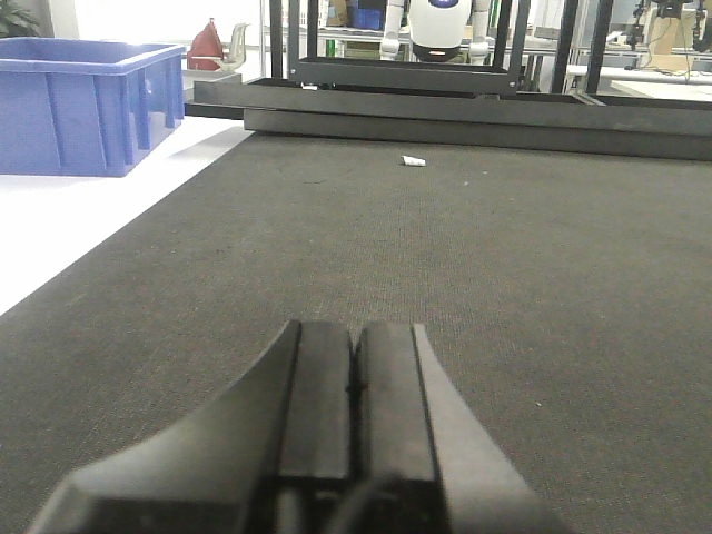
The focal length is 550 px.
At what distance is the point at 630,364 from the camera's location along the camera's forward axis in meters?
0.37

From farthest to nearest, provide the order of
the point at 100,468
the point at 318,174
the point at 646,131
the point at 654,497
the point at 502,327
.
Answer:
the point at 646,131 → the point at 318,174 → the point at 502,327 → the point at 654,497 → the point at 100,468

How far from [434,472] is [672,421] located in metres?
0.32

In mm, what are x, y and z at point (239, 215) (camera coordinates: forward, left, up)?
(623, 115, 30)

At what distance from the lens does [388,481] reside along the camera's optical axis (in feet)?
0.23

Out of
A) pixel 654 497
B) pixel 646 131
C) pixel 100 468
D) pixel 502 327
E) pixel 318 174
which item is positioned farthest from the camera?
pixel 646 131

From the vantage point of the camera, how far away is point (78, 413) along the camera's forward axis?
1.013ft

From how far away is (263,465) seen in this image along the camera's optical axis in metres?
0.07

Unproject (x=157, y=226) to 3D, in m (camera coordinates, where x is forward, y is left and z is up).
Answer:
(0.587, 0.196, 0.016)

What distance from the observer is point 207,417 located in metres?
0.08

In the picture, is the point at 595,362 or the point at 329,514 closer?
the point at 329,514

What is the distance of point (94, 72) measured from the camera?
29.27 inches

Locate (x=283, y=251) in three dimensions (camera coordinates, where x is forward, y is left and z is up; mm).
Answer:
(526, 56, -10)

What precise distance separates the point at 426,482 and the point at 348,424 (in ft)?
0.05

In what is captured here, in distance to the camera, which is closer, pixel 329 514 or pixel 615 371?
pixel 329 514

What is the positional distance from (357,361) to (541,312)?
370 mm

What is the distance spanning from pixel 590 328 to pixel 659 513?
169 mm

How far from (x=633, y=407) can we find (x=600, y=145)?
0.71 m

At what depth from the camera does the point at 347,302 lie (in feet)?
1.44

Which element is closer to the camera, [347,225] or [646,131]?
[347,225]

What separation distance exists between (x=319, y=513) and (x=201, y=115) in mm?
1218

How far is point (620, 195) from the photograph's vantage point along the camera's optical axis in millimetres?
738

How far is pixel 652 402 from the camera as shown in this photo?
0.34 meters
